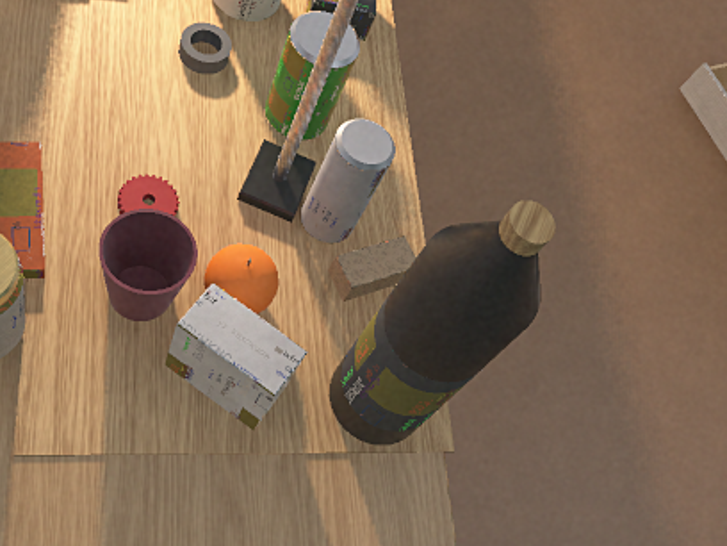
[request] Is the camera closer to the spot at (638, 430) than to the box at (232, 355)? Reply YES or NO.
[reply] NO
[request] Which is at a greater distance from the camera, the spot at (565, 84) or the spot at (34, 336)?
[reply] the spot at (565, 84)
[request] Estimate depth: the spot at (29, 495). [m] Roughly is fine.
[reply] 0.7 m
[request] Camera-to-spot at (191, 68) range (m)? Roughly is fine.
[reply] 0.9 m
